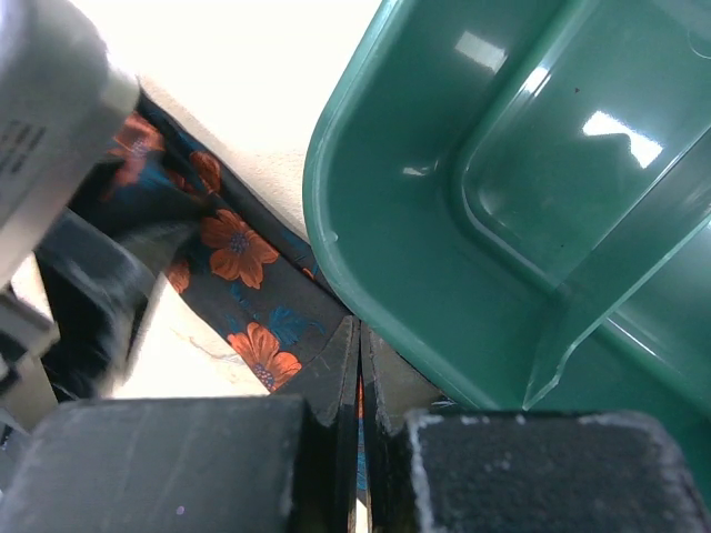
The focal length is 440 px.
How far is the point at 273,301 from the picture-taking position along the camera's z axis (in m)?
0.20

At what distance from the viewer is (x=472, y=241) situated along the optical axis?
15.3cm

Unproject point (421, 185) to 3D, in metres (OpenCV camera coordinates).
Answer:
(0.019, -0.029, 0.143)

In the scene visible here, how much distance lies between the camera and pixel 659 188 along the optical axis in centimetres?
13.1

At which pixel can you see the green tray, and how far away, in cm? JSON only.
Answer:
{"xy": [444, 222], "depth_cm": 14.9}

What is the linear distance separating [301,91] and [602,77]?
109 millimetres

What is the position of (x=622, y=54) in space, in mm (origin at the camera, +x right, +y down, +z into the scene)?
(77, -65, 129)

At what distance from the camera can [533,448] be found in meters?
0.03

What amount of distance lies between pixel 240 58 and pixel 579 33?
0.13 m

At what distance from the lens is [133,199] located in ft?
0.56

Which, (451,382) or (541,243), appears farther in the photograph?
(541,243)

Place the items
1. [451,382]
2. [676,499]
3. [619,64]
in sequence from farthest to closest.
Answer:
[619,64]
[451,382]
[676,499]

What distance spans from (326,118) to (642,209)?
107mm

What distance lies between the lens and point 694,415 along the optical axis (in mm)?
141

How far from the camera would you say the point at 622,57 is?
12.9 cm

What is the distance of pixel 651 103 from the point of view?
5.06 inches

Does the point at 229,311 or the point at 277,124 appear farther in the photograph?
the point at 229,311

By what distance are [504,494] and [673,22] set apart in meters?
0.15
